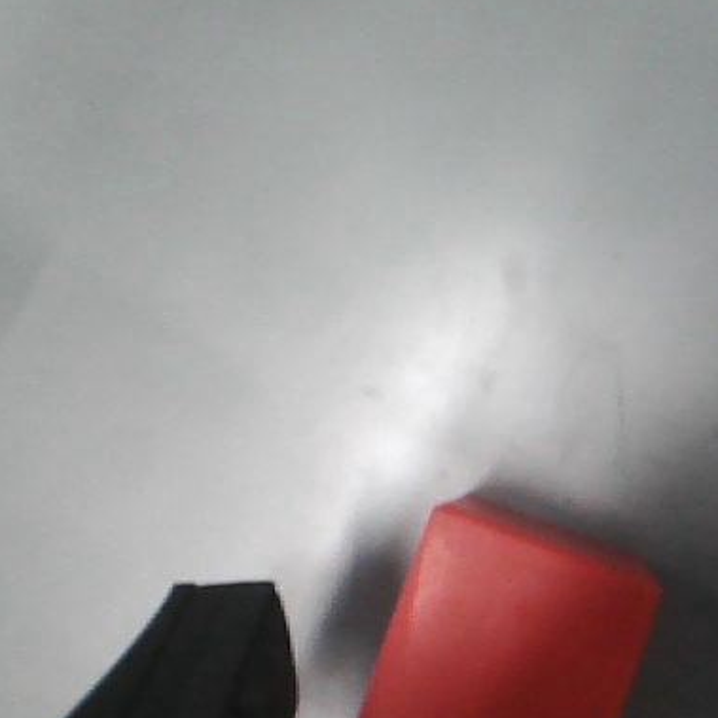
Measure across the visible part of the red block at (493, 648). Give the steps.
True size ≈ 3.4 cm
Opposite edges: (395, 612), (625, 698)
Size in pixels = √((625 − 395)² + (698 − 612)²) = 246 px
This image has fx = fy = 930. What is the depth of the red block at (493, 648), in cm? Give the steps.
Depth = focal length × true size ÷ size in pixels = 930 × 3.4 ÷ 246 = 12.9 cm
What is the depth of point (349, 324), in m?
0.177
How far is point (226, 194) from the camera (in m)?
0.183
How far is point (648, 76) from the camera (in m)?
0.171
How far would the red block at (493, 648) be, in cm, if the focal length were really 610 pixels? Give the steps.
Depth = focal length × true size ÷ size in pixels = 610 × 3.4 ÷ 246 = 8.4 cm
